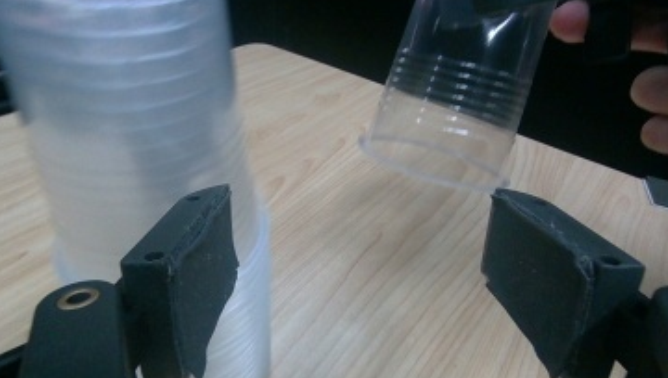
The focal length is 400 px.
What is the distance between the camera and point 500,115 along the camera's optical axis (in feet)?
0.506

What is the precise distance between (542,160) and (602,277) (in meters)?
0.354

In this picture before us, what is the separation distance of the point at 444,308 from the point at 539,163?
21.1cm

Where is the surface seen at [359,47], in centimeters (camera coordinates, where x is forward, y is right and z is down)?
(114.5, 6.9, -39.7)

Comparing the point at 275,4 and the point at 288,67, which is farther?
the point at 275,4

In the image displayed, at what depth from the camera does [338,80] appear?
493 mm

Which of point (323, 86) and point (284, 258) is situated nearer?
point (284, 258)

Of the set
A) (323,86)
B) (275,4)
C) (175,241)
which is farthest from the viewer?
(275,4)

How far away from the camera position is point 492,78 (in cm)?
14.9

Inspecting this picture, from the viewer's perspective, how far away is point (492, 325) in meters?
0.228

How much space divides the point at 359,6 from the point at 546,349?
1.151 metres

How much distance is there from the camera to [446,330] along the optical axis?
0.222 meters

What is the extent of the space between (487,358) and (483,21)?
165 mm

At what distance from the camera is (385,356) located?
0.206 meters

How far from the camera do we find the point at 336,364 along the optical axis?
0.658 feet

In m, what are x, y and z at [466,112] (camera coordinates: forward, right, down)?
(0.152, 0.049, -0.029)

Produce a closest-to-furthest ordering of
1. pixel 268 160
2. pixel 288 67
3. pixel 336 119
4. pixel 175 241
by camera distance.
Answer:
pixel 175 241
pixel 268 160
pixel 336 119
pixel 288 67

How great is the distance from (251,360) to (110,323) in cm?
12.1

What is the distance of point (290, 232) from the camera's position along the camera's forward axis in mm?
273

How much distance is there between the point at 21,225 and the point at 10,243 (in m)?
0.017

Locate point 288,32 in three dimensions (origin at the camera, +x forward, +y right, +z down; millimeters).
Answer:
(1380, -155, -532)

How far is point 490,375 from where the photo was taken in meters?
0.203

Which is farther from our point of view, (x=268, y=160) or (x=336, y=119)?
(x=336, y=119)
